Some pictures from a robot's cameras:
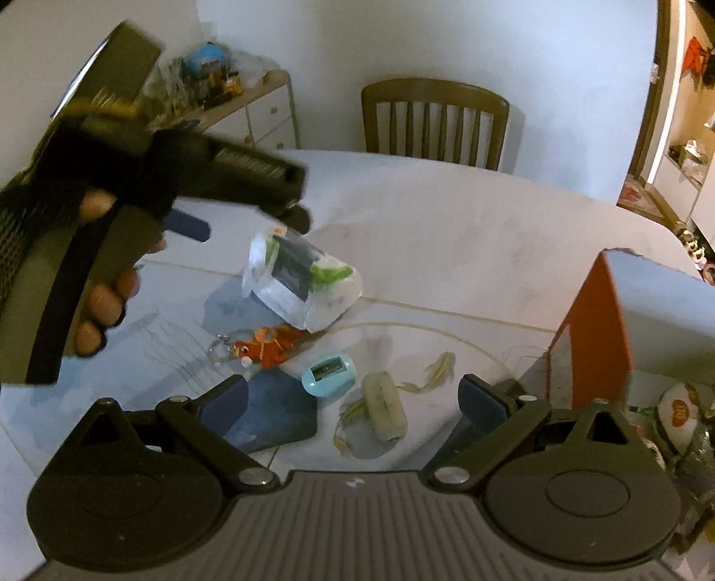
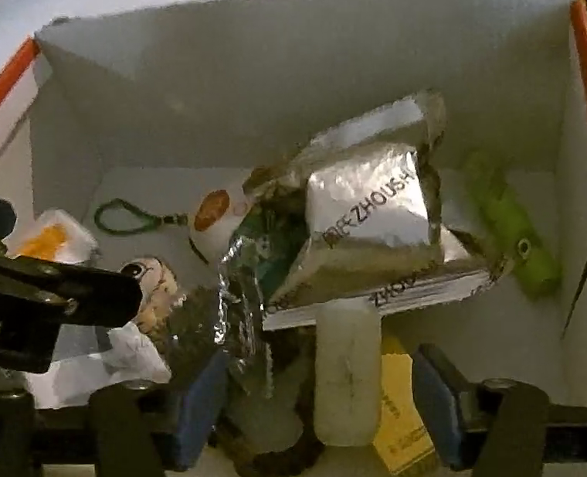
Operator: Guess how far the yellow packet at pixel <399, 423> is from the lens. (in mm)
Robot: 197
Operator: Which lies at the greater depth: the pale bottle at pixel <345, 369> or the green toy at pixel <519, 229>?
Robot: green toy
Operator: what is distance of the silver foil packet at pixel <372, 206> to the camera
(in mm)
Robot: 212
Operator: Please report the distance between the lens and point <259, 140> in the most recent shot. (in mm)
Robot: 312
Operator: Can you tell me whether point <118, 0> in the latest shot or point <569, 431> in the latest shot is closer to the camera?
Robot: point <569, 431> in the latest shot
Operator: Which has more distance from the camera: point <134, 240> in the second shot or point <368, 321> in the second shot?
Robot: point <134, 240> in the second shot
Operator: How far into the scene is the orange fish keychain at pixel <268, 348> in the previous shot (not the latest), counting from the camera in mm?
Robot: 252
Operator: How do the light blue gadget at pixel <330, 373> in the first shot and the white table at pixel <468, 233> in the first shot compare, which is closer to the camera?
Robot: light blue gadget
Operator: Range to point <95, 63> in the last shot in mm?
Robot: 289
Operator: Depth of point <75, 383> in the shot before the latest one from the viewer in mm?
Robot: 245
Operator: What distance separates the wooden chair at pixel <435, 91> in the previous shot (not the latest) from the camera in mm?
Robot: 839
